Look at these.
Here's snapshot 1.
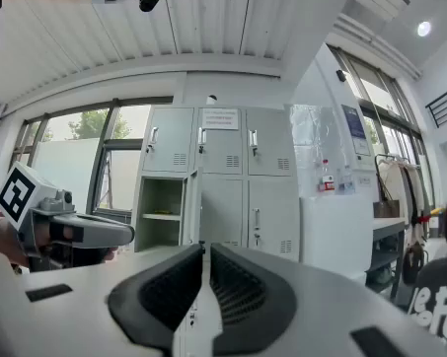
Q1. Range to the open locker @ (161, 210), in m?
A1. 1.08 m

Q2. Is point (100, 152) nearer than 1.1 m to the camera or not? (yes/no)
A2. no

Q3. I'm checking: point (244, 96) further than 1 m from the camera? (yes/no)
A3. yes

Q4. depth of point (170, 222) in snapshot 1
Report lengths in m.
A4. 1.08 m

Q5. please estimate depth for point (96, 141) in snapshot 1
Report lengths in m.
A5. 1.51 m

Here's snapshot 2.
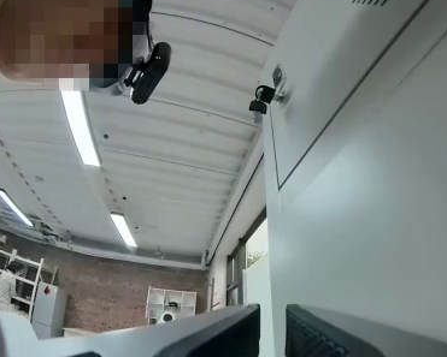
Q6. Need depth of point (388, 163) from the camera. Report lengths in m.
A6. 0.06 m

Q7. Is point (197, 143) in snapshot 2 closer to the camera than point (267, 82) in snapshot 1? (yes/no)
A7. no

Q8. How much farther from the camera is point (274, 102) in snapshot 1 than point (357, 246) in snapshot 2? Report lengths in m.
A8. 1.43 m

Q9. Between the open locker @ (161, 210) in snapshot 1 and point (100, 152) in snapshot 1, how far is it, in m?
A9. 1.18 m

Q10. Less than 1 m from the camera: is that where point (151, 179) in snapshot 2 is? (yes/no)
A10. no

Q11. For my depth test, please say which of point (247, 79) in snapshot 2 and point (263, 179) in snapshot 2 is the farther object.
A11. point (263, 179) in snapshot 2

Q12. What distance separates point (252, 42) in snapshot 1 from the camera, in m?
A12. 1.30 m

